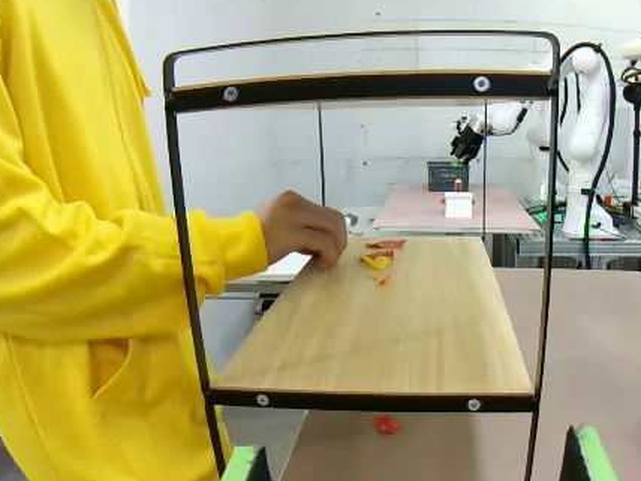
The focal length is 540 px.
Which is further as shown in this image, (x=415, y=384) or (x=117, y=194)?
(x=117, y=194)

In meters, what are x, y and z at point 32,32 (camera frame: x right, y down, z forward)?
(-0.256, -0.188, 0.408)

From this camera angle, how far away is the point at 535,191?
2.94 meters

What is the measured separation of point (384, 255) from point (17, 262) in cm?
36.7

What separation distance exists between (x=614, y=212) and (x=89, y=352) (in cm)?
223.9

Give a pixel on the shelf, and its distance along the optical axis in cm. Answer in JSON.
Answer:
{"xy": [403, 331], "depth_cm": 38.6}

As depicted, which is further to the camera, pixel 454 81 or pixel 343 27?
pixel 343 27

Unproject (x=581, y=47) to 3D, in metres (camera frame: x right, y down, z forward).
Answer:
(0.892, -0.708, 1.672)

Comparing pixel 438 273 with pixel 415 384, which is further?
pixel 438 273

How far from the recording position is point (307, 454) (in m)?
0.51

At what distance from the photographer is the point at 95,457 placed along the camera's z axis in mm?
434

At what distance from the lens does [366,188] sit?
11.513 ft

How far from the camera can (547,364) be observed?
0.64 metres

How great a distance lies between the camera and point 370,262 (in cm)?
55.1

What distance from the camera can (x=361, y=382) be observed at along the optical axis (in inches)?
12.54

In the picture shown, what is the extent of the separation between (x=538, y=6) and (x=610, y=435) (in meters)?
3.24

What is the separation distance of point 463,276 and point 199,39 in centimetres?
219.4

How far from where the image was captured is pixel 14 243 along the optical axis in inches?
14.11
